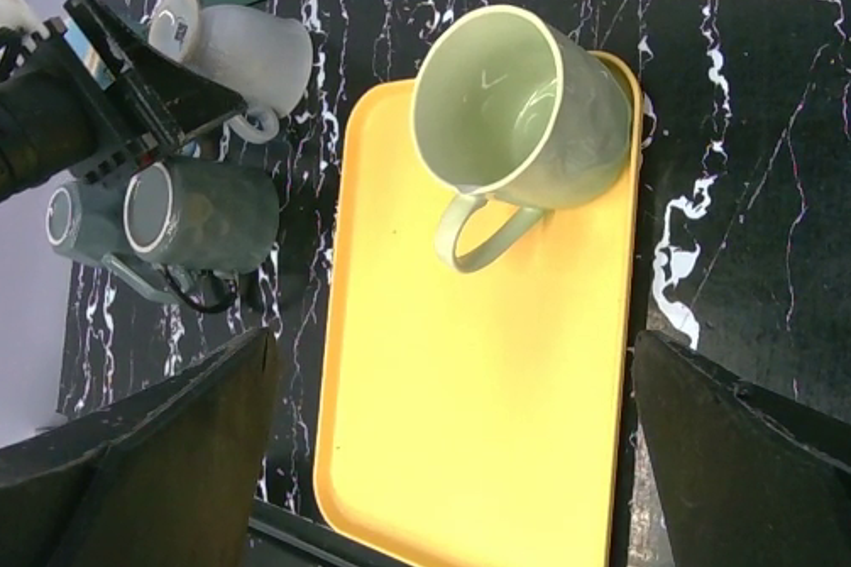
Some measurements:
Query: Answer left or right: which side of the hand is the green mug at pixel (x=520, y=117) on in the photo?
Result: Right.
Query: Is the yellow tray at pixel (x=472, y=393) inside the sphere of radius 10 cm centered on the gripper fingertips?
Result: No.
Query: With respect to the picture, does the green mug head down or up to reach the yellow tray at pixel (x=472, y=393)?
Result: Down.
